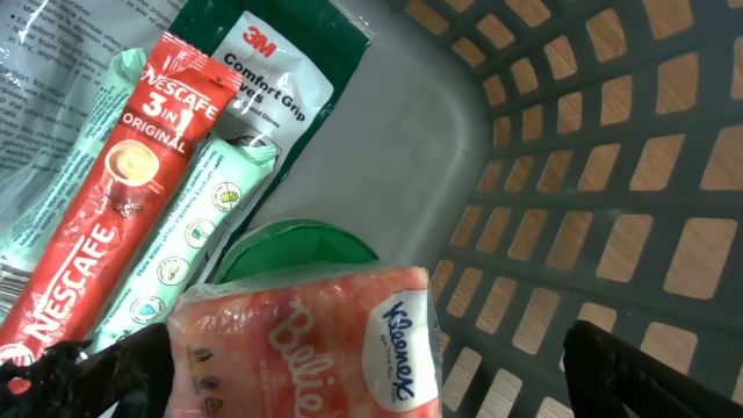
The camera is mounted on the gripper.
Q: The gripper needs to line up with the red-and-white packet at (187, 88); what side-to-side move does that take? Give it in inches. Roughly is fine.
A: left 3 inches
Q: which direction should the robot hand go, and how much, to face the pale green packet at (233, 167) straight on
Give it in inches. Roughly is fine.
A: left 2 inches, up 1 inch
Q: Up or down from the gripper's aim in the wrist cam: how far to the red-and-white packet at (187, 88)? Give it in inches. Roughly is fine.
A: up 2 inches
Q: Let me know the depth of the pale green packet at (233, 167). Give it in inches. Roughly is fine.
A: approx. 6 inches
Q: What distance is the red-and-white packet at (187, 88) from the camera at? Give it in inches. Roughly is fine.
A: approx. 6 inches
